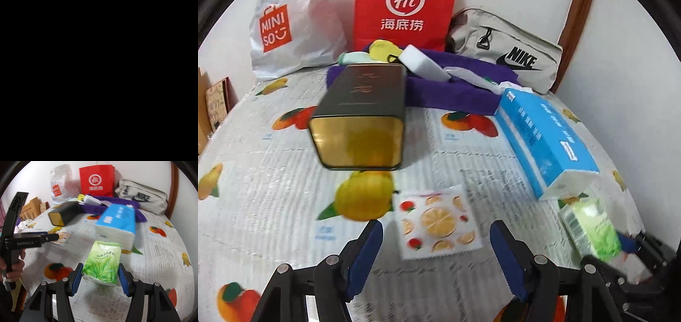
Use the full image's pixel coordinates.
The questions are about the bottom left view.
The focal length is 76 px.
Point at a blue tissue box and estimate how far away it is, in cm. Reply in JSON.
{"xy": [117, 221], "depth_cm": 15.6}
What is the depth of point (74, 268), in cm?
14.6
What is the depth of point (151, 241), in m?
0.19
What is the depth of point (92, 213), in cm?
30.8
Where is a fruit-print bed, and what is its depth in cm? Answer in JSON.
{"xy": [154, 247], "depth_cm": 17.7}
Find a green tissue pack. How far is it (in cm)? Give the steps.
Position in the image: (102, 264)
Edges: (85, 260), (118, 265)
Span in pixels = √((118 - 85)² + (265 - 260)²) = 33 px
Real span ≈ 5.1 cm
Depth = focal length · real span / span in pixels = 76 · 5.1 / 33 = 11.7 cm
